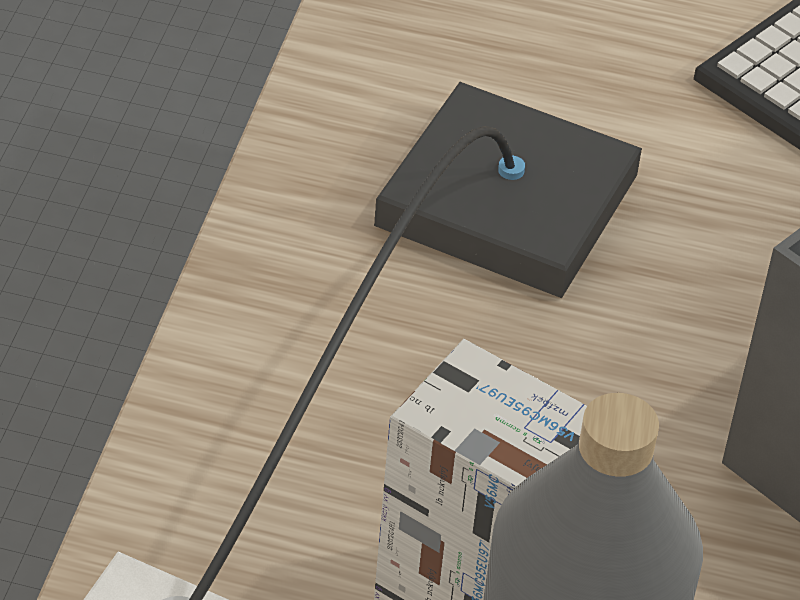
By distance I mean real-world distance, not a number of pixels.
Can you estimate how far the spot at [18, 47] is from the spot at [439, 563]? Estimated: 1.51 meters.
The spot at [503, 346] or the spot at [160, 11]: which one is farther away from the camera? The spot at [160, 11] is the more distant one.
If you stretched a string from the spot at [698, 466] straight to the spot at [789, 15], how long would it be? roughly 0.37 meters
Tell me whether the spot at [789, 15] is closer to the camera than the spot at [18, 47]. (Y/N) Y
